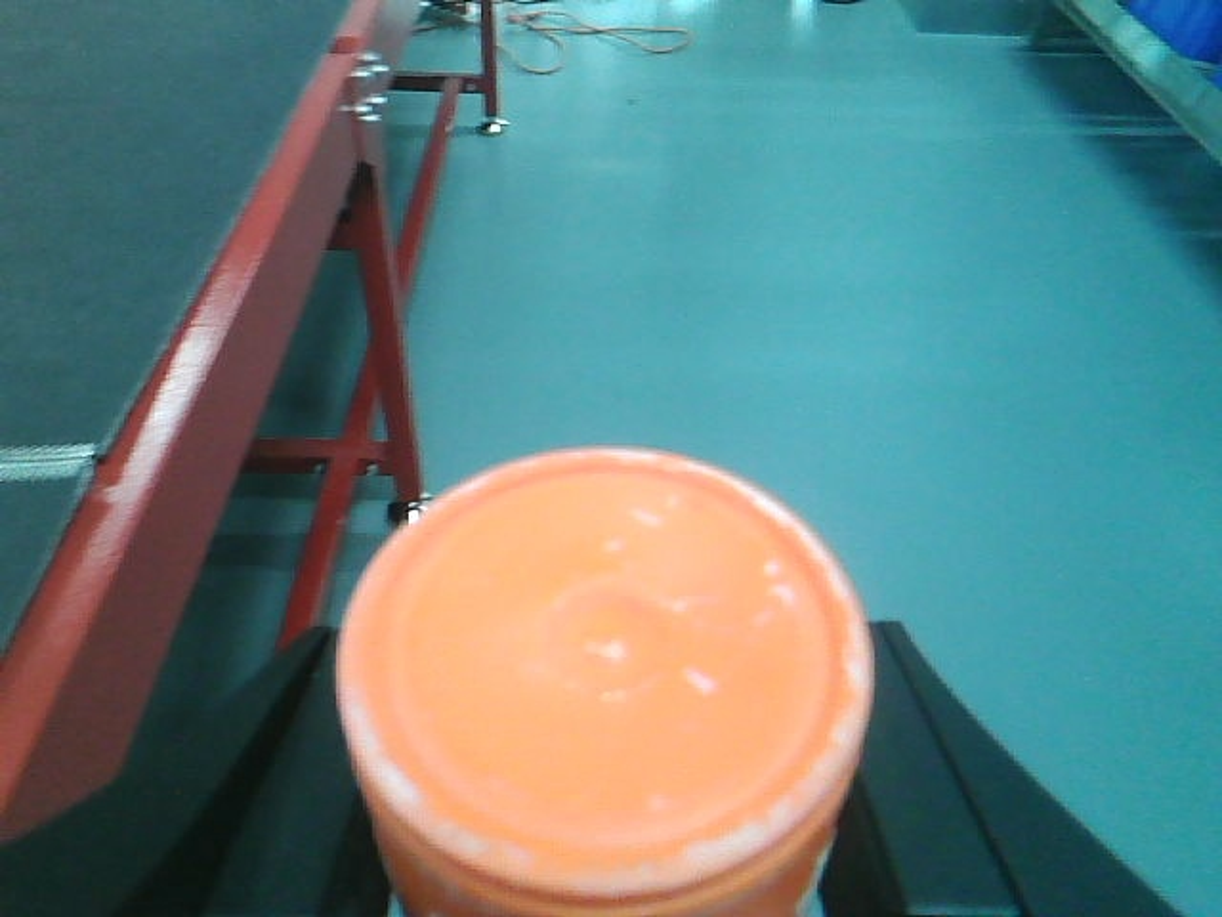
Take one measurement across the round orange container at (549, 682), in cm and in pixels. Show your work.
True size ≈ 5.2 cm
Endpoints: (337, 682), (871, 682)
Apparent size = 871 − 337 = 534 px
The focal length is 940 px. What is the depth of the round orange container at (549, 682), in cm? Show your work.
Distance = focal length × true size / apparent size = 940 × 5.2 / 534 = 9.2 cm
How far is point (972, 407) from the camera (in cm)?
174.4
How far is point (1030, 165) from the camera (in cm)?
239.3
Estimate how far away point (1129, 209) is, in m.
2.26
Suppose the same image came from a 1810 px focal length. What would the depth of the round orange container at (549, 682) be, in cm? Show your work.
Distance = focal length × true size / apparent size = 1810 × 5.2 / 534 = 17.6 cm
